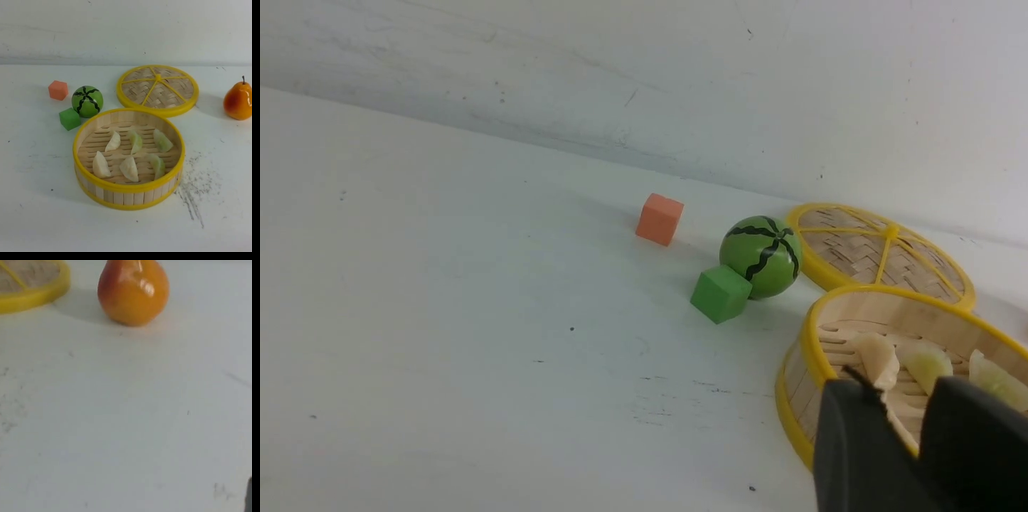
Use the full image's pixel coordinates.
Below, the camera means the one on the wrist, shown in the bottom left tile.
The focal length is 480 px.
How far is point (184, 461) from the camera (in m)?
0.347
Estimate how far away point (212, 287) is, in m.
0.642
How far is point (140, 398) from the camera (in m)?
0.417
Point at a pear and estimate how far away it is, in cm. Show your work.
Location: (133, 282)
Edges: (99, 302), (156, 261)
Span in the image = √((156 - 99)² + (302 - 261)²) = 70 px
Physical span ≈ 7.2 cm
Depth = focal length × physical span / span in the image = 480 × 7.2 / 70 = 49.4 cm
